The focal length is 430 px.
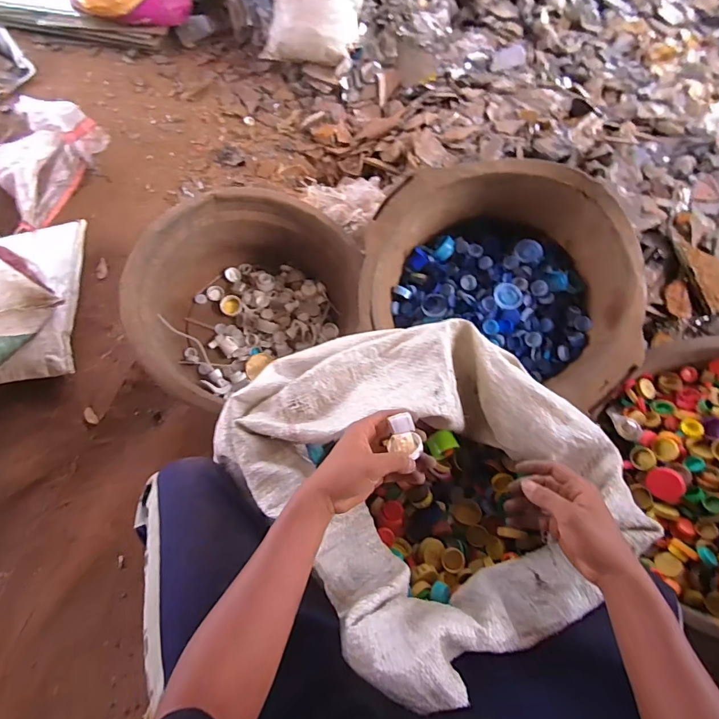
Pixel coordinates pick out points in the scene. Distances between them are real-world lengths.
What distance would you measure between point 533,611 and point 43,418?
3.640ft

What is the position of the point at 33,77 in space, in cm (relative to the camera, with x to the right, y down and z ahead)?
(-121.5, -105.1, 156.2)

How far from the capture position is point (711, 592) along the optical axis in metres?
0.776

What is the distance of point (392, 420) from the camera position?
50.2cm

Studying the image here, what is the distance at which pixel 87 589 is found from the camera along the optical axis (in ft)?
3.102

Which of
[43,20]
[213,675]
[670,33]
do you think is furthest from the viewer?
[43,20]

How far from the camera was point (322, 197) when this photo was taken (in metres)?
1.132

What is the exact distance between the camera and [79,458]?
1031mm

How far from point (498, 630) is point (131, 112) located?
1783 millimetres

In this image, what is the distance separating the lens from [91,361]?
1106 millimetres

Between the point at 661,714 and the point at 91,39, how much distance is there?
7.756ft

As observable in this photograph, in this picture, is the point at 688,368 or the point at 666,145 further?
the point at 666,145

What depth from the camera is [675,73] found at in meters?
1.339

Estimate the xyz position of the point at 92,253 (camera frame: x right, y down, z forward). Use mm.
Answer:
(-794, -316, 1260)

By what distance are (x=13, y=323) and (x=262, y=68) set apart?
1198 mm

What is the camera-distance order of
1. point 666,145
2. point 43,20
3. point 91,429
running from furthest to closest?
1. point 43,20
2. point 666,145
3. point 91,429

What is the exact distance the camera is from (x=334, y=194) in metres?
1.149

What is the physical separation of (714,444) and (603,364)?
0.224 meters

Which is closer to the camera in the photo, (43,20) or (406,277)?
(406,277)

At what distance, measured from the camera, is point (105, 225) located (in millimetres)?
1304

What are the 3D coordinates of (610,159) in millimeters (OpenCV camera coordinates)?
(658, -526, 1147)

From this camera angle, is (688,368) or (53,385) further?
(53,385)

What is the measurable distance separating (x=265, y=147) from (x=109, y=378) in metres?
0.883
